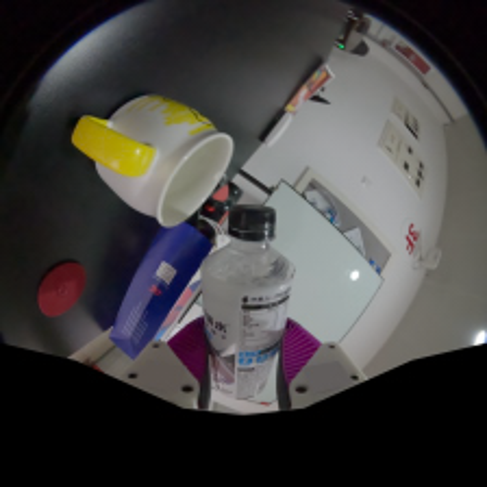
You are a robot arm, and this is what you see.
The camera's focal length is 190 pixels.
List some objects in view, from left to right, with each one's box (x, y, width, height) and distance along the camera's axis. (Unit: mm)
white and yellow mug: [72, 96, 161, 132]; 85 mm
blue box: [111, 224, 100, 135]; 339 mm

